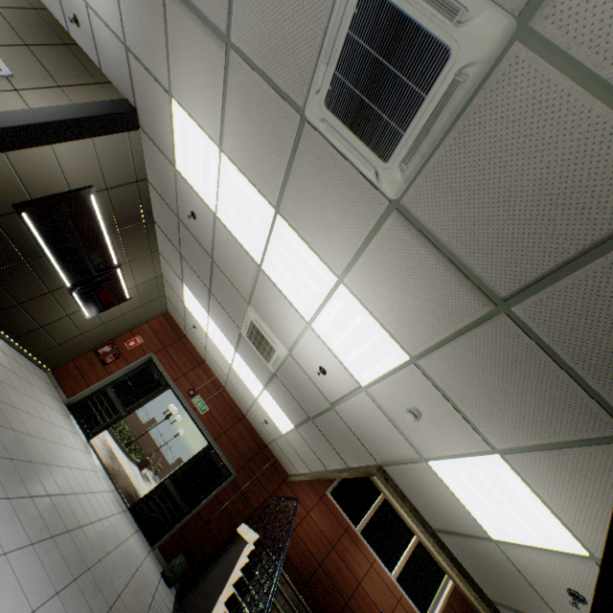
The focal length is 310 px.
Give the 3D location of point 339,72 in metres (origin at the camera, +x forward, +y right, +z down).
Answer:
(1.95, 0.21, -1.49)

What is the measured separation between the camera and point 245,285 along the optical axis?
4.61 m

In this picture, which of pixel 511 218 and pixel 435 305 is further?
pixel 435 305

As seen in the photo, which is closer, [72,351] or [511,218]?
[511,218]

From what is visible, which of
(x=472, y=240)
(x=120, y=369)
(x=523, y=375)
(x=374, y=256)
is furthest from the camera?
(x=120, y=369)

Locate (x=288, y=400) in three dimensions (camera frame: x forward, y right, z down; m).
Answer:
(5.62, -0.32, 1.73)

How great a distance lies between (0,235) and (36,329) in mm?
2754

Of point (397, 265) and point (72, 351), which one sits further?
point (72, 351)

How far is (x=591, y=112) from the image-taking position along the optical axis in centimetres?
130

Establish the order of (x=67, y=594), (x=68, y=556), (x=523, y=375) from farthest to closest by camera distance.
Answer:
(x=68, y=556) → (x=67, y=594) → (x=523, y=375)

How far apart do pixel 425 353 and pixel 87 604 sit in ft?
13.9

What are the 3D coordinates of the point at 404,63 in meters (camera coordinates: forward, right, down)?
(1.67, 0.53, -1.32)

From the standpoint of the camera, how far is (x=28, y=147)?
3.90 meters

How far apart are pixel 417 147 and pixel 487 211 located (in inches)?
22.0

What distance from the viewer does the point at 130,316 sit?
8.42 m

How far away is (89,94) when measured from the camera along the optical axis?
434 centimetres

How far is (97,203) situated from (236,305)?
2.84 m

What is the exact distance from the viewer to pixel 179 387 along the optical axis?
339 inches

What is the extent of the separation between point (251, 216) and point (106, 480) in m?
7.05

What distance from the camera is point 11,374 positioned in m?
5.25

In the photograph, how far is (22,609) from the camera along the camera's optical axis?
230 cm

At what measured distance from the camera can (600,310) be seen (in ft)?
5.29

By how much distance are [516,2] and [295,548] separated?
9.73 metres
